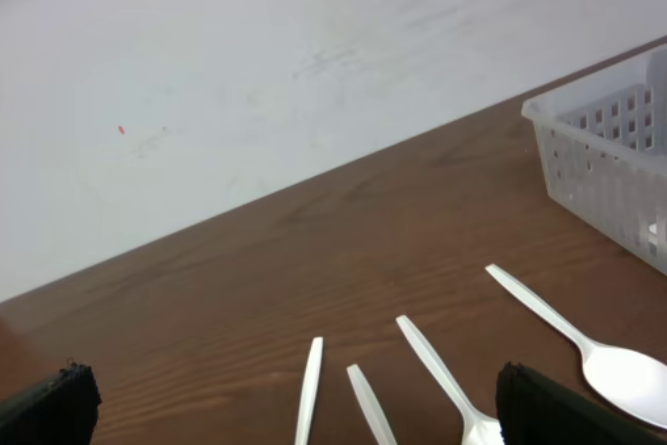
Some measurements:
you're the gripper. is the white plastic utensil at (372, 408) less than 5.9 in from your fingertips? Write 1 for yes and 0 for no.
0
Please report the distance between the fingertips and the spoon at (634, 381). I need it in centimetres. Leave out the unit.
22.4
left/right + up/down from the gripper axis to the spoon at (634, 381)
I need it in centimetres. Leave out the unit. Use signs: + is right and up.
(18.0, -9.3)
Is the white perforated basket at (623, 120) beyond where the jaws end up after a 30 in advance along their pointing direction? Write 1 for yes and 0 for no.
0
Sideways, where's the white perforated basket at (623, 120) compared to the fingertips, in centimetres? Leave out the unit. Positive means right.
27.6
